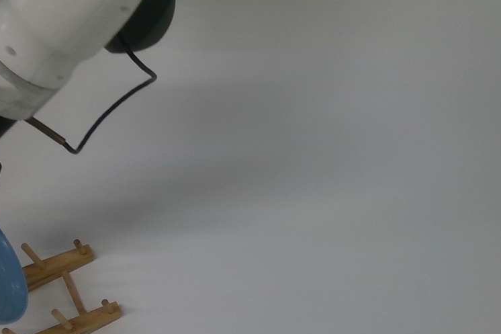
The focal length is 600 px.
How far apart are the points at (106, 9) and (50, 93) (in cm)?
10.4
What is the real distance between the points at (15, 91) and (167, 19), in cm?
17.4
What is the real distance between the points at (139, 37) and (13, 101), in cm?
14.4
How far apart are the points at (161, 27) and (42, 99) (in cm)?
14.2
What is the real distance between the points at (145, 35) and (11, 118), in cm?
15.0
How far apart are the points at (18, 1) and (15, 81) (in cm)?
6.6
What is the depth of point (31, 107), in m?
0.528
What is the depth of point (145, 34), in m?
0.586
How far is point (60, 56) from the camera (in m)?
0.488
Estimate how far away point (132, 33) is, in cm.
58.3
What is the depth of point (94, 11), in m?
0.461
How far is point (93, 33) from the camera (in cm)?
47.8
